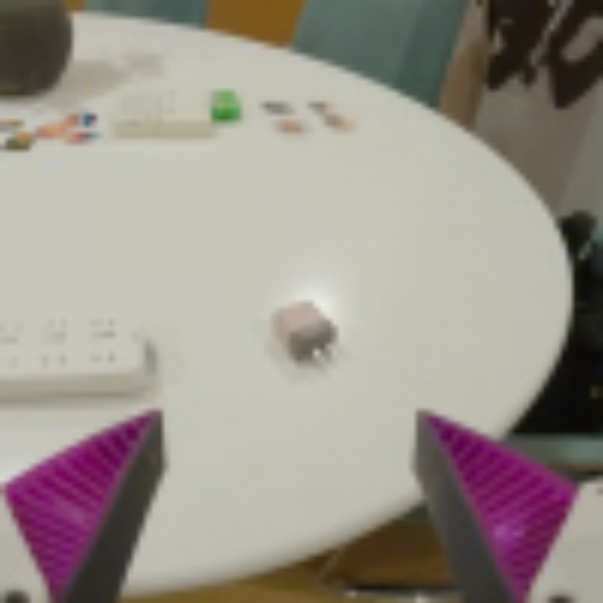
Q: Which is closer to the camera if you compare point (340,527) and point (87,15)?
A: Point (340,527).
Q: Distance of point (340,286) from the lens, in meters?
A: About 0.537m.
Q: Out of point (370,388) and point (587,340), which one is the farther away?
A: Point (587,340).
Q: How far does point (545,183) lie from the point of view of this shot, in meters?
A: About 1.638m.
Q: Point (545,183) from point (587,340), distance, in meters?
A: About 1.177m.
Q: Is point (69,316) at less than 0.7m from the camera?
A: Yes.
